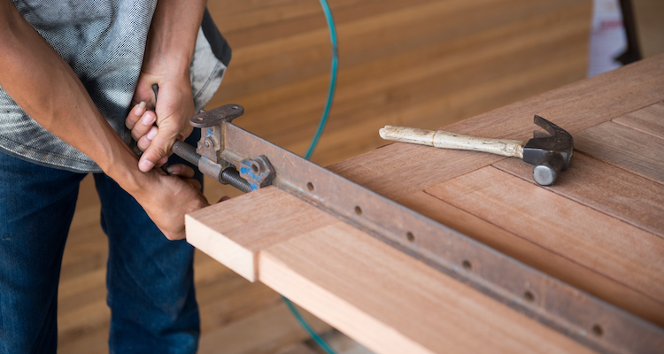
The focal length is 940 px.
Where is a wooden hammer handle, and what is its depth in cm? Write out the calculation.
Location: (453, 140)
Edges: (379, 131), (522, 149)
Size in the image = √((522 − 379)² + (149 − 131)²) = 144 px
Real size ≈ 21.0 cm
Distance = focal length × real size / size in the image = 940 × 21.0 / 144 = 137.1 cm
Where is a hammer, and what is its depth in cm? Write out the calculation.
Location: (528, 150)
Edges: (379, 131), (570, 154)
Size in the image = √((570 − 379)² + (154 − 131)²) = 192 px
Real size ≈ 27.1 cm
Distance = focal length × real size / size in the image = 940 × 27.1 / 192 = 132.7 cm
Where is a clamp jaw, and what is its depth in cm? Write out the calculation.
Location: (223, 157)
Edges: (189, 119), (260, 188)
Size in the image = √((260 − 189)² + (188 − 119)²) = 99 px
Real size ≈ 14.4 cm
Distance = focal length × real size / size in the image = 940 × 14.4 / 99 = 136.7 cm
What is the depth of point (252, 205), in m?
1.256
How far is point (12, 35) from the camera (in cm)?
134.9
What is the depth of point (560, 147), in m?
1.303
